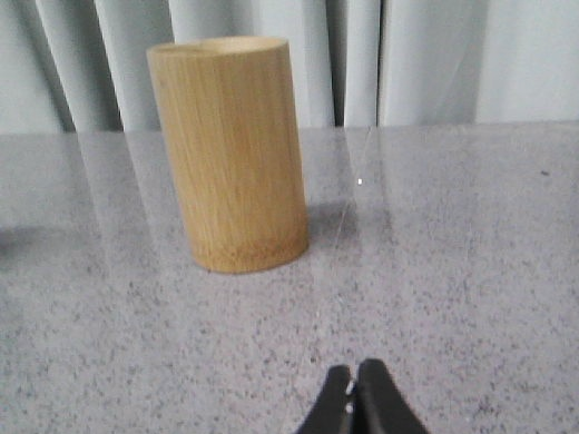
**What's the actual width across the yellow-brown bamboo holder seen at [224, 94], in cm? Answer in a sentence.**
The yellow-brown bamboo holder seen at [224, 94] measures 7.5cm across.

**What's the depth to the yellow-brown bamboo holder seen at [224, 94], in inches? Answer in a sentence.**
The distance from the camera to the yellow-brown bamboo holder seen at [224, 94] is 11.5in.

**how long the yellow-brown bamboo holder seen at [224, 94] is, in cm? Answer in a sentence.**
The longest side of the yellow-brown bamboo holder seen at [224, 94] is approximately 14.9cm.

